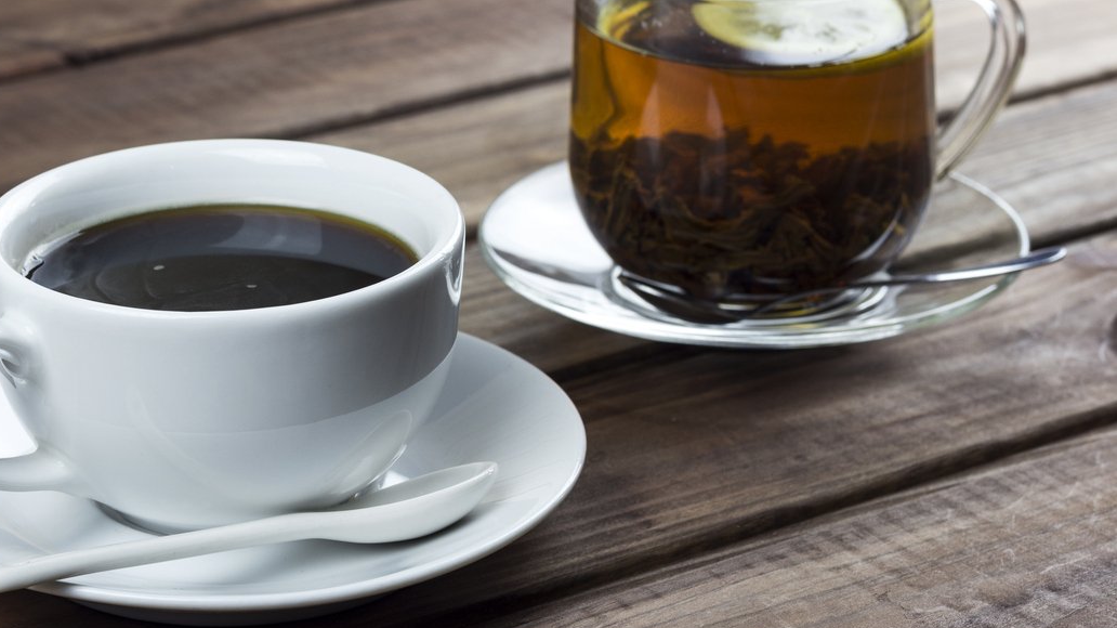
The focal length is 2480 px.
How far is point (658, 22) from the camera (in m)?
0.613
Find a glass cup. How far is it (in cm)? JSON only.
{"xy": [765, 91], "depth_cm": 60.2}
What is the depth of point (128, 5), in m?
0.880
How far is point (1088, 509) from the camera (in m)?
0.553
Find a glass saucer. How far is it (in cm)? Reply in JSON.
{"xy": [603, 301], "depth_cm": 63.8}
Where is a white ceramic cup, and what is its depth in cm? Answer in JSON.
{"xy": [202, 367], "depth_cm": 50.0}
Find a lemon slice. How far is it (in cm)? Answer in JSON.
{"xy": [806, 27], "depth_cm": 60.1}
